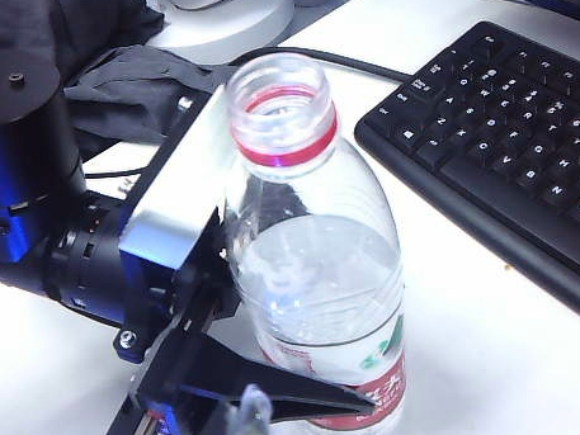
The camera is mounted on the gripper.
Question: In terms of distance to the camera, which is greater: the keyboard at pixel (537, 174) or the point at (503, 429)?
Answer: keyboard at pixel (537, 174)

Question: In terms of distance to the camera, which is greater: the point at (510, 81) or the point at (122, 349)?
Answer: point at (510, 81)

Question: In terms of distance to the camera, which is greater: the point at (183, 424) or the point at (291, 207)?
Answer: point at (183, 424)

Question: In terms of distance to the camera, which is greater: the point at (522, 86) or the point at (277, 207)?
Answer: point at (522, 86)

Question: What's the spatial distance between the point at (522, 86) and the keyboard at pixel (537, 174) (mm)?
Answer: 79

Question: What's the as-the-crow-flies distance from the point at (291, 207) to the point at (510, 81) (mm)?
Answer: 304

